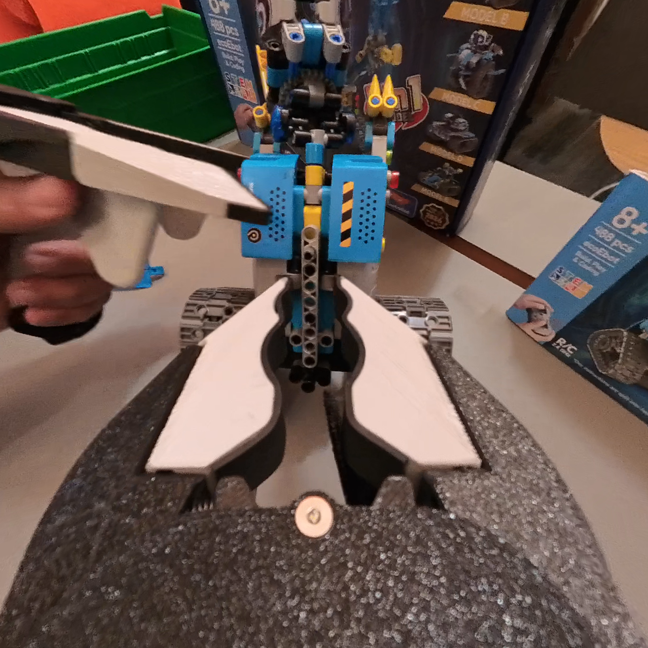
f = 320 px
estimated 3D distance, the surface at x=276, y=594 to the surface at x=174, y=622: 13 millimetres.
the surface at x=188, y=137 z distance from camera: 414 millimetres.
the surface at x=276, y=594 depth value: 45 millimetres.
